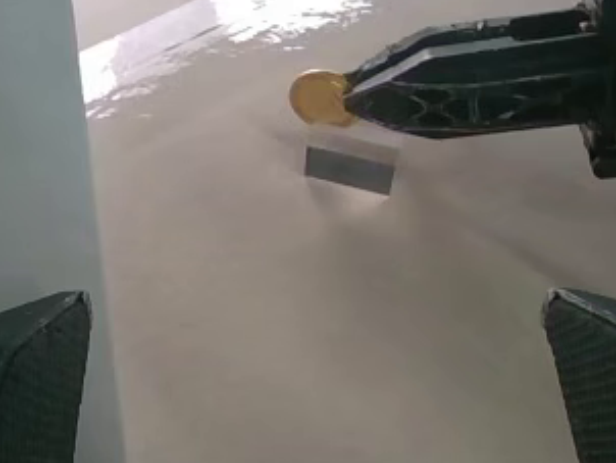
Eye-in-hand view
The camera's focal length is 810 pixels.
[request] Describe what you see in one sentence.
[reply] A black gripper reaching in from the right holds a round gold disc above a small clear piece with a dark grey rectangular strip on a pale, smooth surface, with the tips of two dark fingers at the lower edges of the view.
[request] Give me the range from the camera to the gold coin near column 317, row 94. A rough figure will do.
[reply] 0.24 metres
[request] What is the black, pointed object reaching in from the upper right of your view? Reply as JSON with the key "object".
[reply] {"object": "robot gripper"}
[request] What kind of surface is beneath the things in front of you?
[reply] A smooth, pale greyish-beige surface
